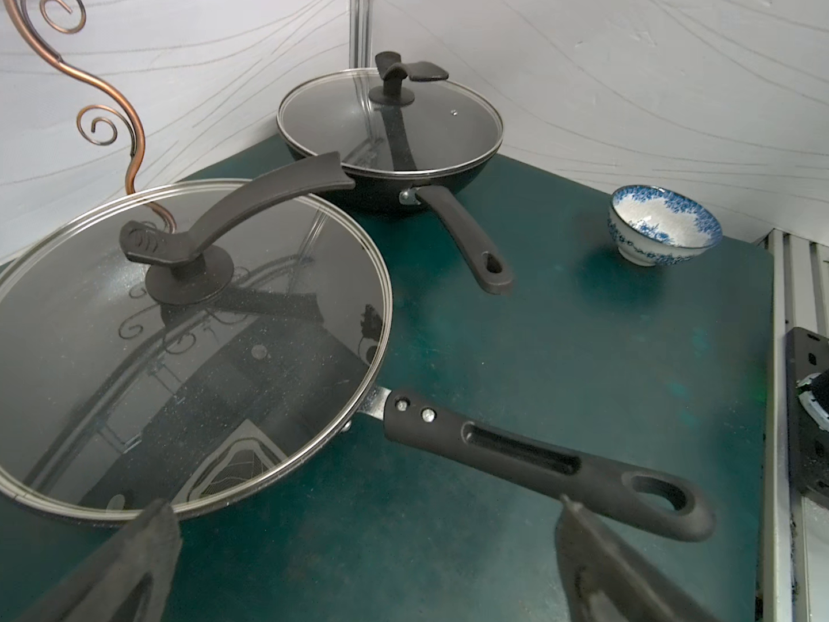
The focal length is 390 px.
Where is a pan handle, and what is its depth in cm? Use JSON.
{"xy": [607, 485], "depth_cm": 19.3}
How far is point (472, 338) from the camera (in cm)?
39.7
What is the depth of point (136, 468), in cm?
23.6
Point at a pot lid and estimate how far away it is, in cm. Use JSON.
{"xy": [339, 106], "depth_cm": 55.4}
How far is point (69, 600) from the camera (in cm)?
6.2
